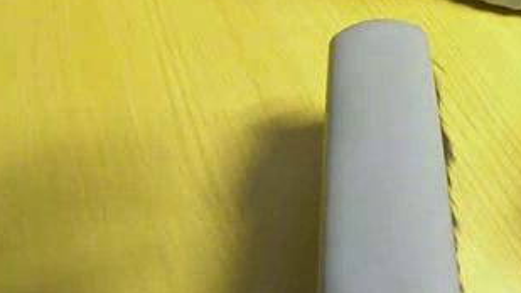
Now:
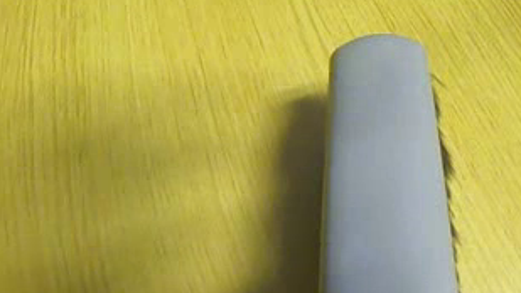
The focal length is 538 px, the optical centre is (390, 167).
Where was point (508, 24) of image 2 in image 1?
hidden
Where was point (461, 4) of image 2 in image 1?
hidden
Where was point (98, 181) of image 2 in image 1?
out of view
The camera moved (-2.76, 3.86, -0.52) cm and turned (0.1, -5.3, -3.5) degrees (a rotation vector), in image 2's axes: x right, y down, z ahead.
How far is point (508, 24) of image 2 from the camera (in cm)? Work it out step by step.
Same point in image 1: hidden, so can't triangulate
Estimated depth ≈ 23.9 cm
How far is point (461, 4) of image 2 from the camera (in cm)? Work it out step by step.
Same point in image 1: hidden, so can't triangulate
Estimated depth ≈ 24.1 cm
